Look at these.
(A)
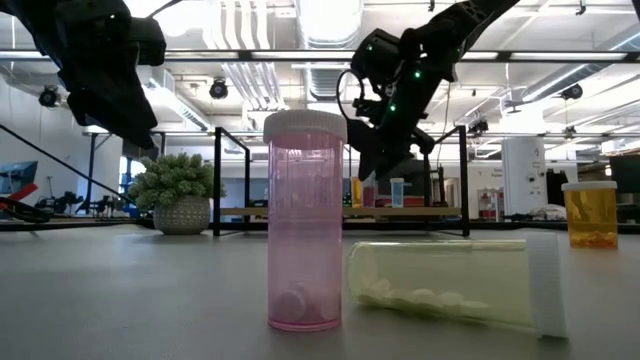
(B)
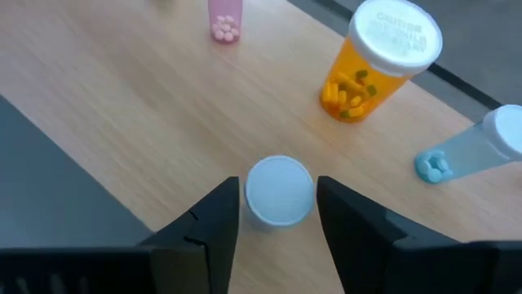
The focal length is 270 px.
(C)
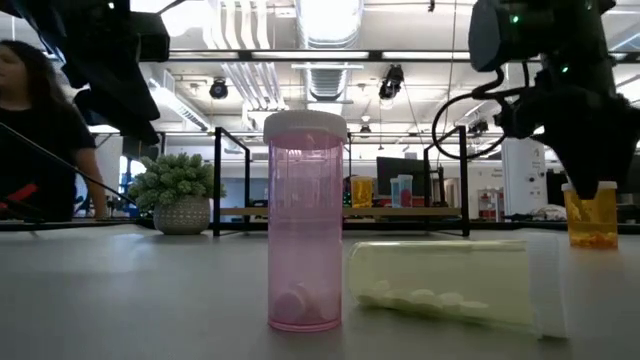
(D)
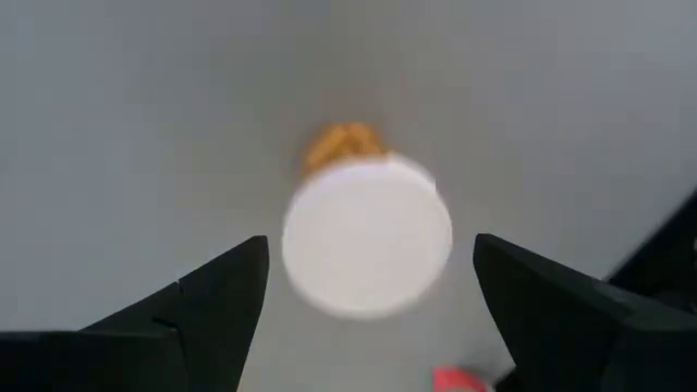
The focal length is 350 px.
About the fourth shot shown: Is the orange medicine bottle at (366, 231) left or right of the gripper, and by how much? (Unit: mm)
5 millimeters to the left

